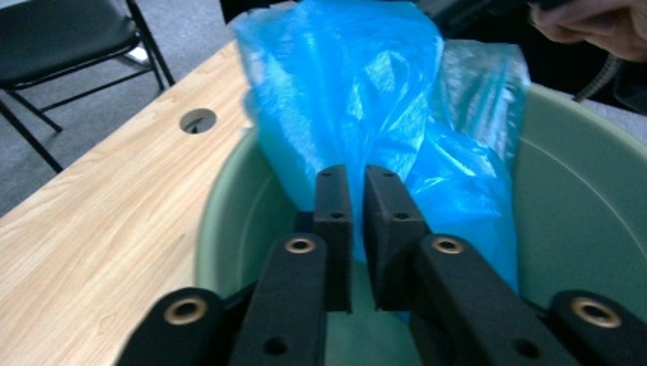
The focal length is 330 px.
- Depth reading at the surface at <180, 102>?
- 47.7 centimeters
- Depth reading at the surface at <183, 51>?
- 159.3 centimeters
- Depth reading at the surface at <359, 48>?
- 16.7 centimeters
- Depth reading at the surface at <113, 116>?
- 132.2 centimeters
